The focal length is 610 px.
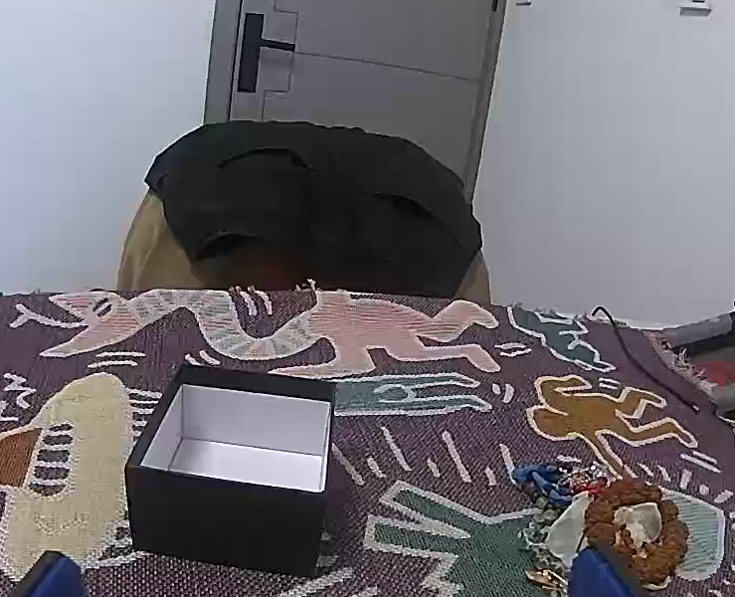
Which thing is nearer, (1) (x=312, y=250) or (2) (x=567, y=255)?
(1) (x=312, y=250)

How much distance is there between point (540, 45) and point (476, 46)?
0.267m

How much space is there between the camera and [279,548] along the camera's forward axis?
297 millimetres

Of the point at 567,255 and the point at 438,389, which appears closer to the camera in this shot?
the point at 438,389

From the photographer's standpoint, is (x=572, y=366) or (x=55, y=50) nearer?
(x=572, y=366)

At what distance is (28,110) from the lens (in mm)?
1500

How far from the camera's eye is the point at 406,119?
1.882 m

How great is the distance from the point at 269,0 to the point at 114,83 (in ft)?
1.626

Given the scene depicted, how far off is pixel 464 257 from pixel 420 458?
1.580 feet

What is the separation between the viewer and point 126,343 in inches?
20.46

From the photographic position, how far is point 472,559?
1.109ft

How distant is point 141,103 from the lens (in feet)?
5.287

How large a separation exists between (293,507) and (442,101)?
179.0 centimetres

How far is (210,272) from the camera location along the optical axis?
74.9 centimetres

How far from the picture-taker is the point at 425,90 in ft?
6.098

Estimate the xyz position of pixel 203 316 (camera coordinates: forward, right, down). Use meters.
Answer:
(0.578, -0.158, 0.016)

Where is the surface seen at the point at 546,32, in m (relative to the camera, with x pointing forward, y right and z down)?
(1.611, 0.523, -0.783)
